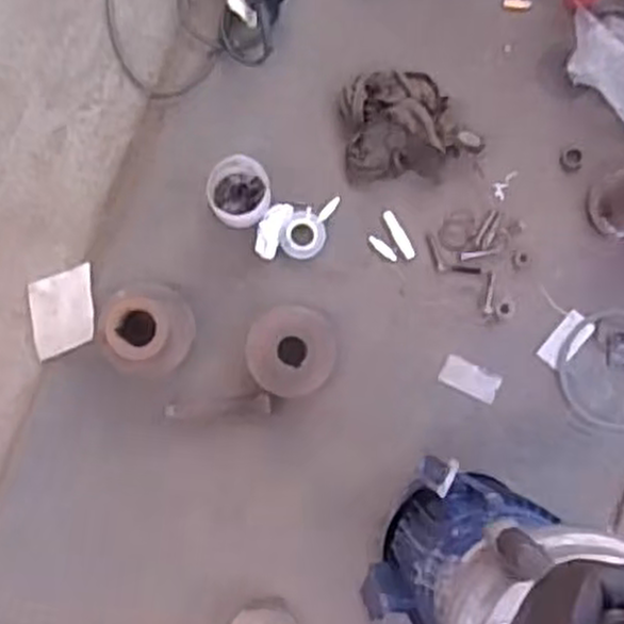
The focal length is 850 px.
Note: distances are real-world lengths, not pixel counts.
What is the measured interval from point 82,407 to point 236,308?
25.3 cm

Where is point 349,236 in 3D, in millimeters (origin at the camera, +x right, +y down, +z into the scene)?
(52, -104, 1180)

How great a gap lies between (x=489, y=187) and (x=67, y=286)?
0.597 meters

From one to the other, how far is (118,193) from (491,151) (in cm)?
52.4

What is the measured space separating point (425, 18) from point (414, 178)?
0.790ft

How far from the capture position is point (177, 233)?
1181 millimetres

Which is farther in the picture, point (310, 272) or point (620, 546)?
point (310, 272)

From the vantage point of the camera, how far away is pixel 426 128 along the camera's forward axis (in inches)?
45.11

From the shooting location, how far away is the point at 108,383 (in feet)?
3.767

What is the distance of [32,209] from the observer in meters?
1.182

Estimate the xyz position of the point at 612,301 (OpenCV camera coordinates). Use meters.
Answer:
(0.415, -0.013, 1.193)

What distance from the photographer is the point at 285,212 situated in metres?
1.162

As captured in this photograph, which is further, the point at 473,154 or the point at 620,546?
the point at 473,154

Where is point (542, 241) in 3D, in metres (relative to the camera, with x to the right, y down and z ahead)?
(0.318, -0.097, 1.192)

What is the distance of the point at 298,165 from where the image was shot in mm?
1175

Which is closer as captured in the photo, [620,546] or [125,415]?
[620,546]

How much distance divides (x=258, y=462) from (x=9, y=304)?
1.356 feet

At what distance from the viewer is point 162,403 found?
1154 mm

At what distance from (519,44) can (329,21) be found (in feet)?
0.883

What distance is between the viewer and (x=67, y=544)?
1.146 metres

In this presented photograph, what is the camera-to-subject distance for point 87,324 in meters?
1.125
